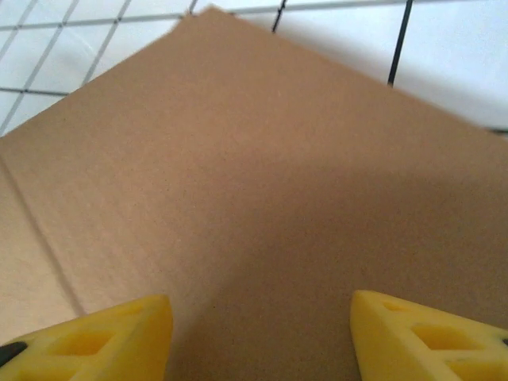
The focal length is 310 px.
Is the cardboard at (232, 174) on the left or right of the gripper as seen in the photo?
left
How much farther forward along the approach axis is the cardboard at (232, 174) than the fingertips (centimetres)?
6.0
